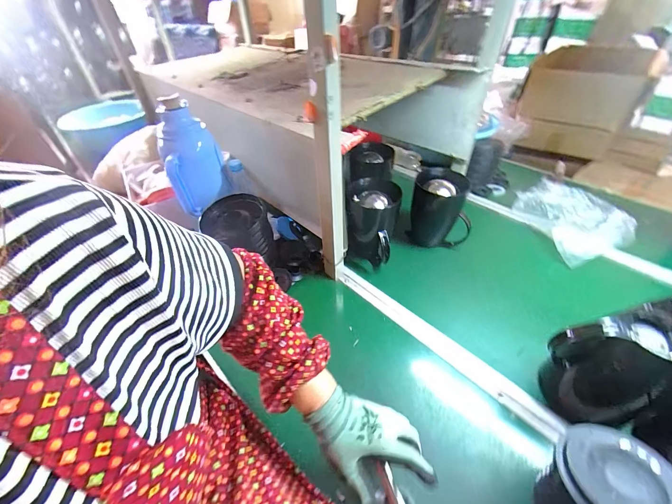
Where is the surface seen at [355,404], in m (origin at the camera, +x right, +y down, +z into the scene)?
(0.027, 0.208, 0.400)

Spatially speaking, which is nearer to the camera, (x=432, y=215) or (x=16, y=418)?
(x=16, y=418)

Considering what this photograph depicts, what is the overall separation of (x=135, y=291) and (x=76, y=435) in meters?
0.085

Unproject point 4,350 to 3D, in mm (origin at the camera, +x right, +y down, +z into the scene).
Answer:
(-161, 48, 142)

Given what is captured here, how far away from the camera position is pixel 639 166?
4.644 ft

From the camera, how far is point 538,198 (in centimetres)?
84.5

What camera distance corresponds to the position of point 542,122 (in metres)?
1.434

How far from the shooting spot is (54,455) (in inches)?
6.18

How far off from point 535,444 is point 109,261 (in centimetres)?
63.1

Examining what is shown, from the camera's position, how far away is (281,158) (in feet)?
2.364

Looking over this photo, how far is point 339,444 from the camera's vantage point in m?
0.351

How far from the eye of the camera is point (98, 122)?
1409 millimetres

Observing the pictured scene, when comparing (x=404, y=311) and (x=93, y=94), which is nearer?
(x=404, y=311)

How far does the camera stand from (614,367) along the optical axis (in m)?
0.431

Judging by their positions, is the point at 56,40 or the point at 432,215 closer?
the point at 432,215

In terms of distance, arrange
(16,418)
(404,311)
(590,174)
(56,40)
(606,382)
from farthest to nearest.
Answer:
(56,40)
(590,174)
(404,311)
(606,382)
(16,418)

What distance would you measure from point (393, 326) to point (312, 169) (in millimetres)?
382

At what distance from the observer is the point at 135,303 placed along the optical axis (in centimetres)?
20.1

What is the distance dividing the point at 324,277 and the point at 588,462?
0.538 meters

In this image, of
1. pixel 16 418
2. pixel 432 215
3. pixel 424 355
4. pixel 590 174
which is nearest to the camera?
pixel 16 418

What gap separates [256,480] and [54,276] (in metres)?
0.337

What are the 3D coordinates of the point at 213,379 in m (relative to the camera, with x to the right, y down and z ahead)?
(-0.185, 0.194, 0.445)

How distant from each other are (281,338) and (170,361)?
0.155 m
